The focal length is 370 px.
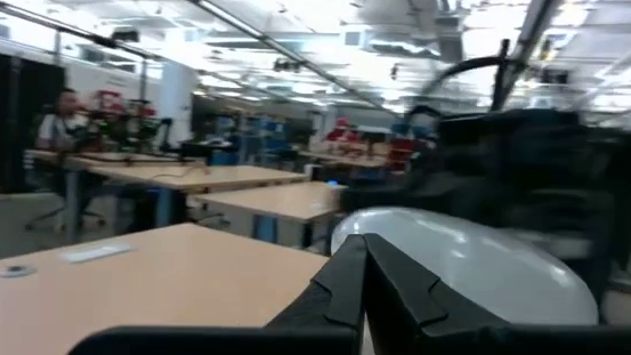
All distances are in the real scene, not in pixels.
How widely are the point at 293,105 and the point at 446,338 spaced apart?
17.701 feet

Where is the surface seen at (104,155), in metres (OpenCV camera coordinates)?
(-1.690, -0.173, 3.036)

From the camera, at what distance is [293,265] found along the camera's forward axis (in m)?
1.085

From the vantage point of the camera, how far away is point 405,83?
5044mm

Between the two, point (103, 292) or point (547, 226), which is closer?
point (547, 226)

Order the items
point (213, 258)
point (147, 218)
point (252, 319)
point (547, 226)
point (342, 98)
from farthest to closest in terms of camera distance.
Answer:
point (342, 98) > point (147, 218) > point (213, 258) > point (252, 319) > point (547, 226)

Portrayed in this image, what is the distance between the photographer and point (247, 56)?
5240 mm

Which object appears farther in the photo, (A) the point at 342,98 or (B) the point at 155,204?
(A) the point at 342,98

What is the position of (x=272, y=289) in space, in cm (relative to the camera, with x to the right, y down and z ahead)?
(-10.4, 27.2, 89.9)

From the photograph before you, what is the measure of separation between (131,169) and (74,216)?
81.2 centimetres

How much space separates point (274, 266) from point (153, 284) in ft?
1.067

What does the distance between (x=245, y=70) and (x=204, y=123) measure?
1654 mm

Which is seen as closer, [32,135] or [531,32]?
[531,32]

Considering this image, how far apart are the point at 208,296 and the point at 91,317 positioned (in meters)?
0.224

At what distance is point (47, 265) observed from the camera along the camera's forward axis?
0.900 metres

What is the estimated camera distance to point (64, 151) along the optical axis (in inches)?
116.20

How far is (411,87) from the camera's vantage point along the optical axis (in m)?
5.040

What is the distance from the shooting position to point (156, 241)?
118.3 centimetres

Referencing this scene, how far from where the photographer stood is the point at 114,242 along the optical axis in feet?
3.695

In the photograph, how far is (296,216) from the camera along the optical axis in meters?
1.865

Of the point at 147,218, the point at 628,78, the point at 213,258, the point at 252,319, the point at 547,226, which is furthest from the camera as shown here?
the point at 628,78

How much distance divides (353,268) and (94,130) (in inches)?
145.65

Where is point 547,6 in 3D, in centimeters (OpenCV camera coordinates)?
(151.9, -112.3, 235.3)
